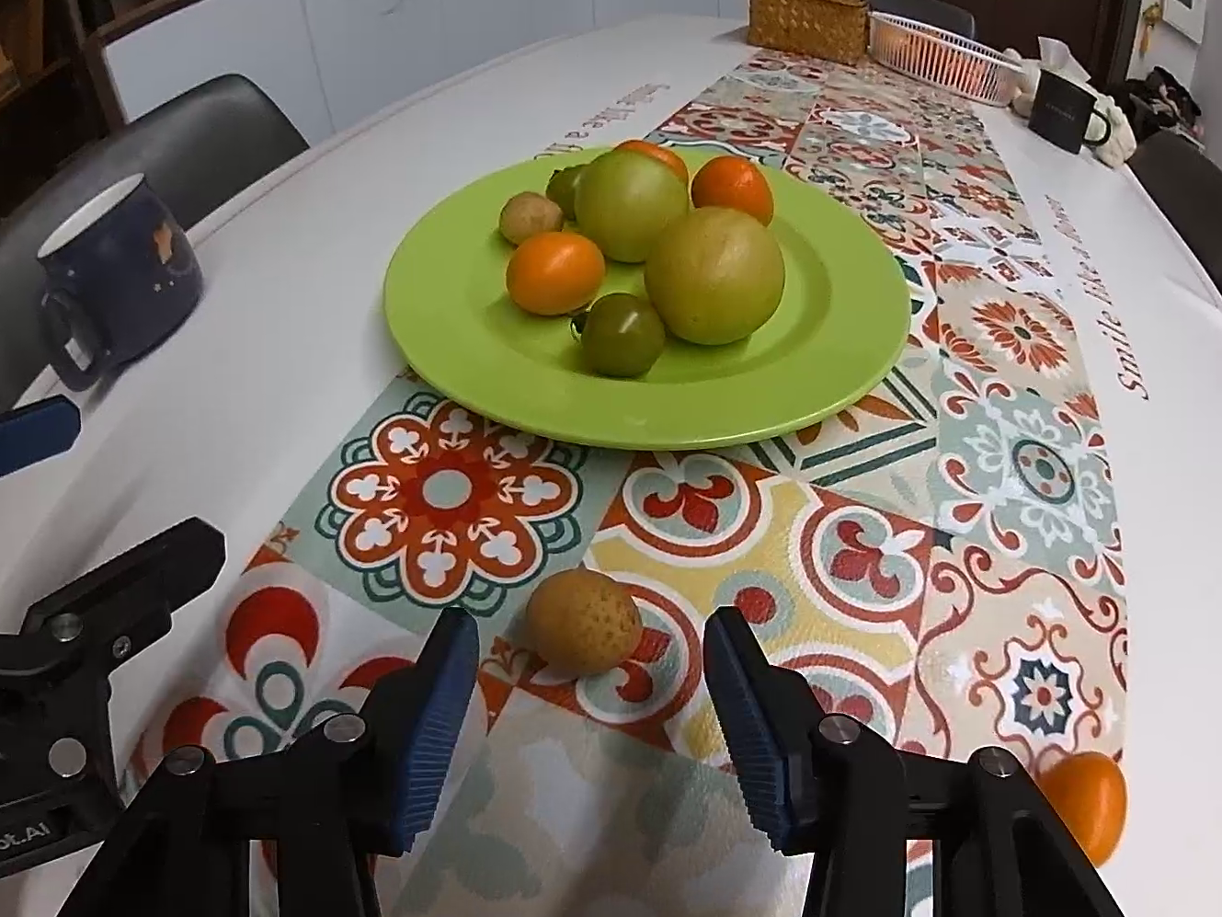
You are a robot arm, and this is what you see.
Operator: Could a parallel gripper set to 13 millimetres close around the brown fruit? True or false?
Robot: False
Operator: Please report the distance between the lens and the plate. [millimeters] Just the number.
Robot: 196
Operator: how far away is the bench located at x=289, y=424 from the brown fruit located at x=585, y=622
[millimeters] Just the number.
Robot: 146
